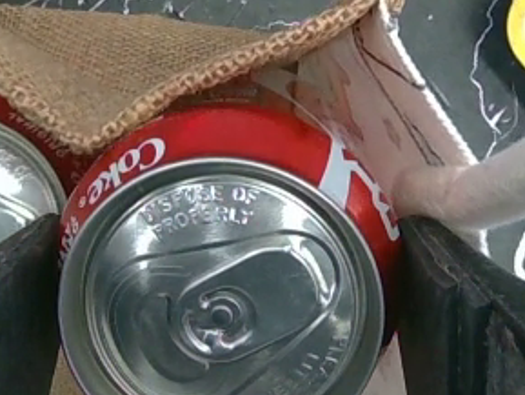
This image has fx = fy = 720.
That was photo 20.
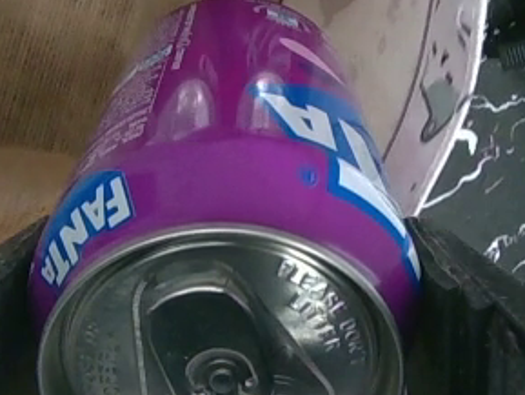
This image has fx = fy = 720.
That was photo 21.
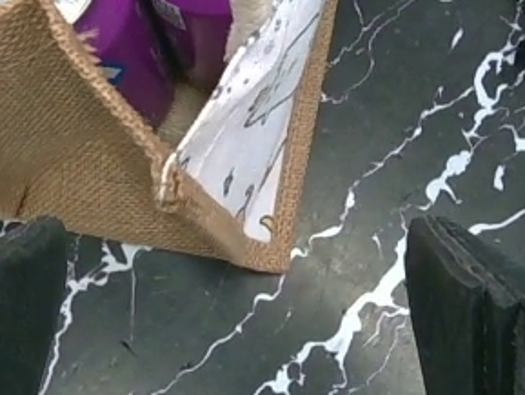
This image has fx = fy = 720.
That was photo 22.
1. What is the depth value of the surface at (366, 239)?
31.9cm
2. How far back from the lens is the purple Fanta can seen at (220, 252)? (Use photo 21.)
9.7cm
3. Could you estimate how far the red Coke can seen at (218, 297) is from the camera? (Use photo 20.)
11.9cm
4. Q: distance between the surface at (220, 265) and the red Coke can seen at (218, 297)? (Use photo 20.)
0.6cm
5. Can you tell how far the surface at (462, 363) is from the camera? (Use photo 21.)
9.7cm
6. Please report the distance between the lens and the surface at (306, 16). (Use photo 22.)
21.1cm
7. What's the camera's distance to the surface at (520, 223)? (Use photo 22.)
31.7cm
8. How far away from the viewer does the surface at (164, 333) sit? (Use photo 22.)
31.7cm
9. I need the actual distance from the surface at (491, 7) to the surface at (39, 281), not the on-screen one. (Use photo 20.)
22.3cm
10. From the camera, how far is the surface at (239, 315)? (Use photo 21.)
10.0cm
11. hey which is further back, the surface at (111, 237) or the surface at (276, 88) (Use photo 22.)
the surface at (111, 237)
